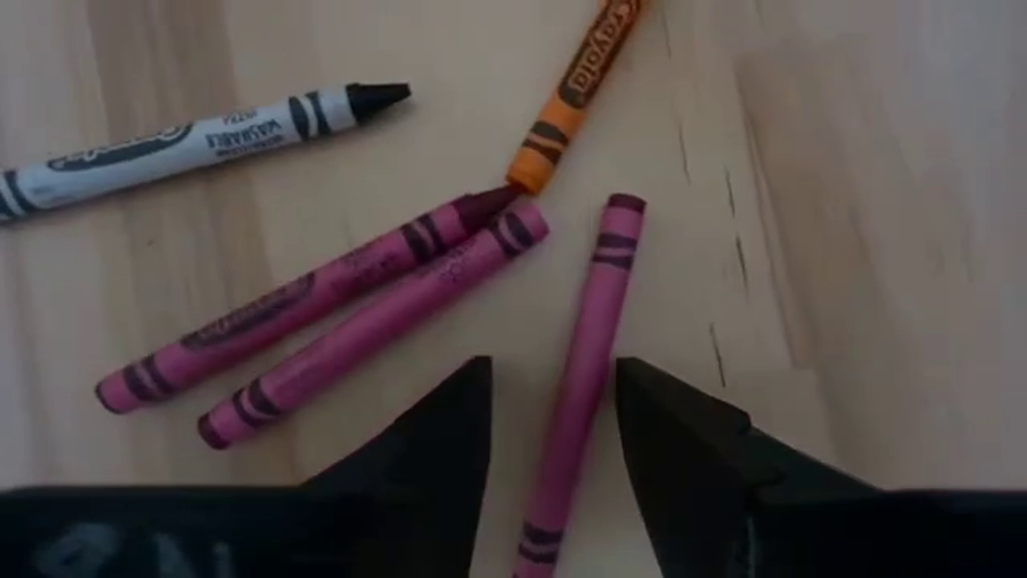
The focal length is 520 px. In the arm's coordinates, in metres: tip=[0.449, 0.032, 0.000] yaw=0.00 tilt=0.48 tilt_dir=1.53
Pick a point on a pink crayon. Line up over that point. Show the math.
Pink crayon: pixel (581, 354)
Where the gripper would land: (565, 384)
Gap right in the picture ≈ 0.003 m
Gap up in the picture ≈ 0.006 m
Picture right, in the arm's axes = (cos(yaw), sin(yaw)) = (cos(0.00), sin(0.00)) = (1.000, 0.000)
Picture up, in the arm's axes = (-sin(yaw), cos(yaw)) = (0.000, 1.000)
Move = gap right × picture right + gap up × picture up = 0.003 × (1.000, 0.000) + 0.006 × (0.000, 1.000) = (0.003, 0.006) m
Target = tip + move = (0.449, 0.032) + (0.003, 0.006) = (0.452, 0.038) m
Distance to move = √(0.003² + 0.006²) = 0.007 m
Already lined up (within 0.02 m)? 0.007 < 0.02, so yes
